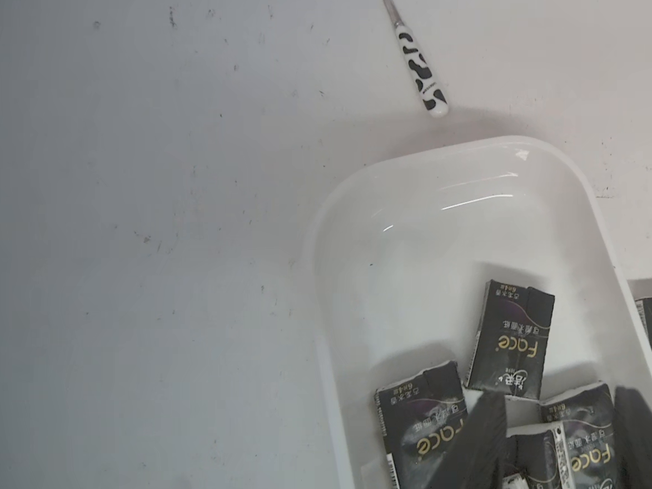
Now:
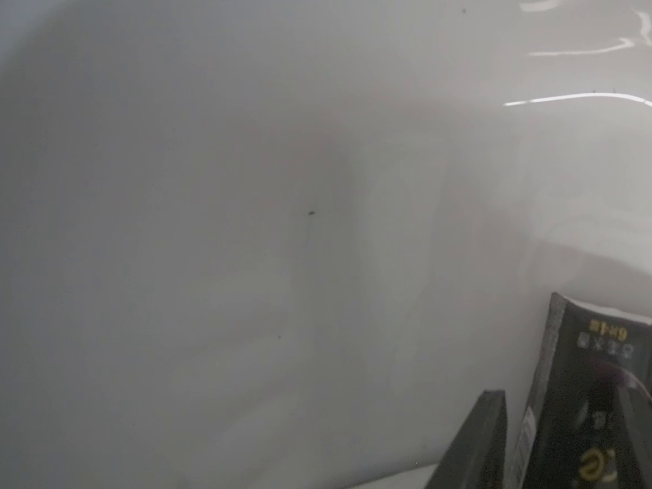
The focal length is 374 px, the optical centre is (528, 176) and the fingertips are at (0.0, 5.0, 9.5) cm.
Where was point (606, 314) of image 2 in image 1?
[507, 283]
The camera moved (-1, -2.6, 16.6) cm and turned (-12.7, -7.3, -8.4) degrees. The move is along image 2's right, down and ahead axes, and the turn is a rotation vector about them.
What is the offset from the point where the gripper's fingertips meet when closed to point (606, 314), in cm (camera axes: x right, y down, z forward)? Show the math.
In image 1: (507, 283)
Lens distortion: small
Corrected for the turn = (507, 283) rotated by (12.7, 7.3, 8.4) degrees = (546, 197)
Disparity in y = 197 - 314 = -117 px
Pixels from centre = 197 - 176 = 21 px
Depth = (focal length * move down - pixels from centre * move ahead) / disparity = (374 * (-2.6) - 21 * 16.6) / (-117) = (-972.4 - 348.6) / (-117) = -1321 / (-117) = 11.3 cm
Right of the camera ~ 2.3 cm
Down from the camera ~ 3.9 cm
From the fingertips = (right, down, depth) - fingertips = (2.3, 3.9, 11.3) - (0.0, 5.0, 9.5) = (2.3, -1.1, 1.8) cm
Between the fingers? no
